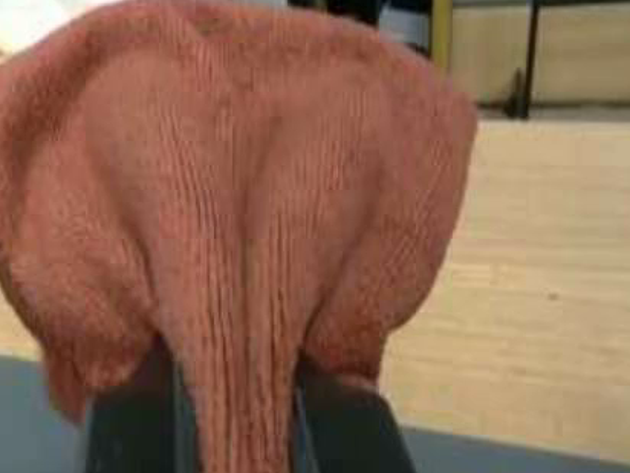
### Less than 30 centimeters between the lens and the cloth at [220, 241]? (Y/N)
Y

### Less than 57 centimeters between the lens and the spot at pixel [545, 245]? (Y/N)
Y

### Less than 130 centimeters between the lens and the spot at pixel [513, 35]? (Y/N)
N

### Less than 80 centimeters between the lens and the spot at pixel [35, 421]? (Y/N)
Y

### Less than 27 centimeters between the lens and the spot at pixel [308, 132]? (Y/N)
Y

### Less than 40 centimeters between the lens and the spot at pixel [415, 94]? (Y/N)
Y

